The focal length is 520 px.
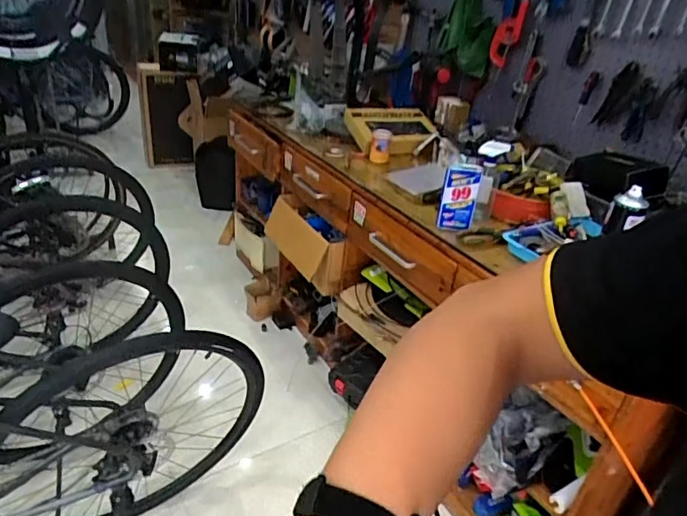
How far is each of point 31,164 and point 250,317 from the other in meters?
1.27

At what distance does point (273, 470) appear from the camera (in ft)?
5.09

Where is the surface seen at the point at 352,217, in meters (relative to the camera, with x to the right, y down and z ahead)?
(0.027, -0.126, 1.612)

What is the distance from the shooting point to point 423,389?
0.33 meters

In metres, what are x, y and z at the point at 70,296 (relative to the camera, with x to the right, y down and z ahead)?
(-0.883, 0.126, 1.684)

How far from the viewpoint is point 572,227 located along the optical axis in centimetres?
139.3

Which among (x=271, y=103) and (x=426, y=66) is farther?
(x=426, y=66)

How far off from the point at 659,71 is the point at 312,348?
1536 millimetres

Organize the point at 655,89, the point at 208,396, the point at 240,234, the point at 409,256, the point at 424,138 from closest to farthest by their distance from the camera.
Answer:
the point at 208,396
the point at 409,256
the point at 655,89
the point at 424,138
the point at 240,234

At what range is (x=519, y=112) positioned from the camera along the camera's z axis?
2.21 meters

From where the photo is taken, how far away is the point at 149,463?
3.977 ft

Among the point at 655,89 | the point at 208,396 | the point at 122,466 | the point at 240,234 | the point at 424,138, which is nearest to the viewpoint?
the point at 122,466

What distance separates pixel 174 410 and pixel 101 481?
8.47 inches

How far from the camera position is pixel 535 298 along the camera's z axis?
319 millimetres

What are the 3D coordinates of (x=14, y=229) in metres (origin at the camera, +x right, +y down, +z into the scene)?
(-1.326, -0.113, 2.097)

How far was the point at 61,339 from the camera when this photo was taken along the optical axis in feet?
5.73

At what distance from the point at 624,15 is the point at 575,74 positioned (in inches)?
9.84

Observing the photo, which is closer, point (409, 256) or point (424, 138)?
point (409, 256)

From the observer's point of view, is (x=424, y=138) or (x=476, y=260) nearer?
(x=476, y=260)

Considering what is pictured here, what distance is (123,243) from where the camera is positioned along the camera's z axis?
2.37m

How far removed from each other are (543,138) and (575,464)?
1.22 m

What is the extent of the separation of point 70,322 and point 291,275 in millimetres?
909

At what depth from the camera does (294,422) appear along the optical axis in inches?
69.38
